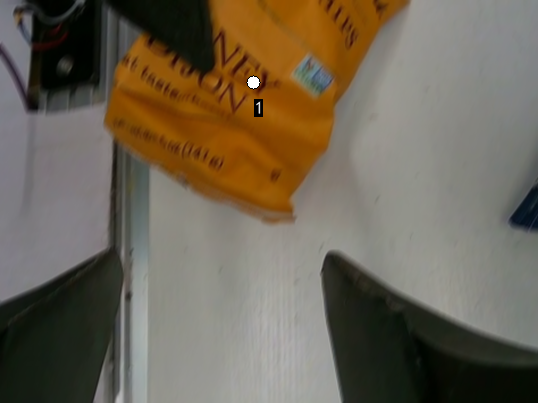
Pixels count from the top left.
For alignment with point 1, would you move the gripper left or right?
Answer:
right
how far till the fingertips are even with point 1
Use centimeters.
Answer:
approximately 16.1 cm
